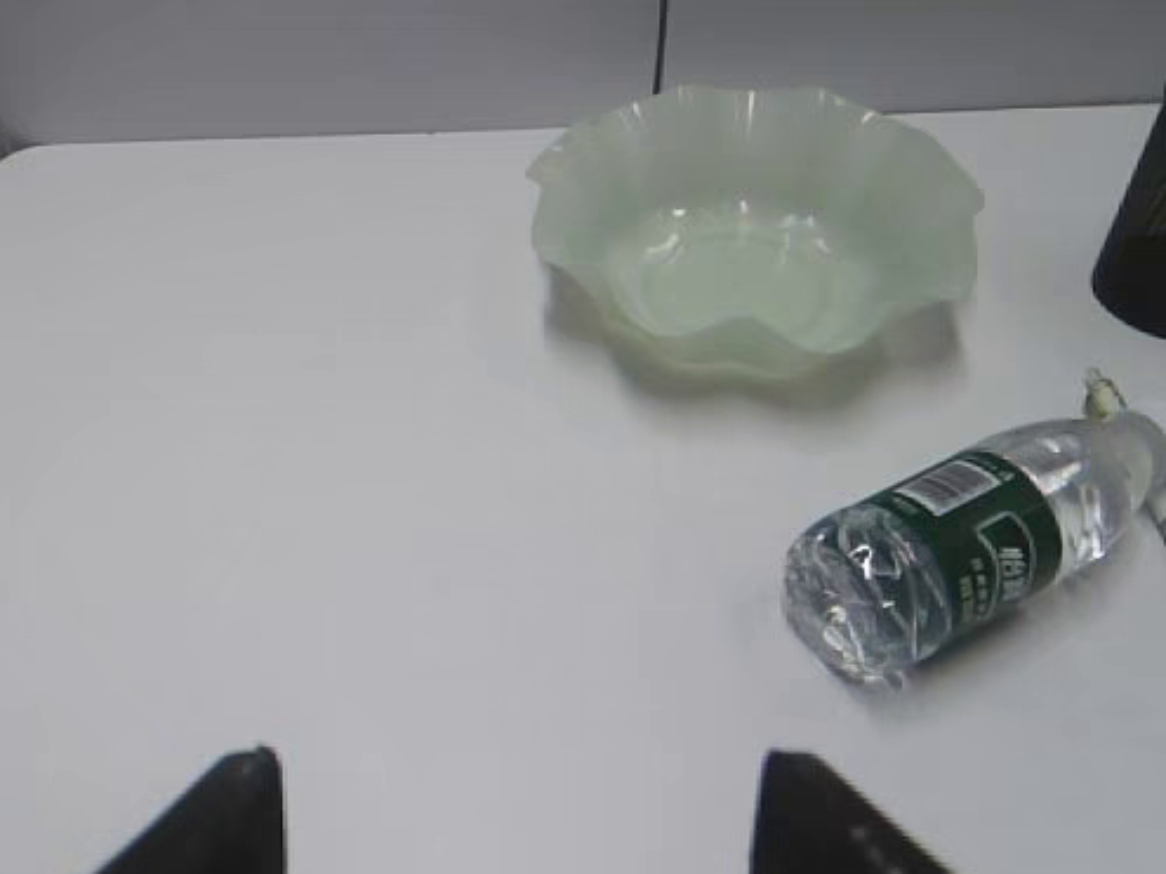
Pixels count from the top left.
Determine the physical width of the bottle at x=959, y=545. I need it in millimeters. about 56 millimeters
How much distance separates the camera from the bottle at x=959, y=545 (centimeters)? about 39.4 centimeters
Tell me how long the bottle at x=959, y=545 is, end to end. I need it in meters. about 0.169 meters
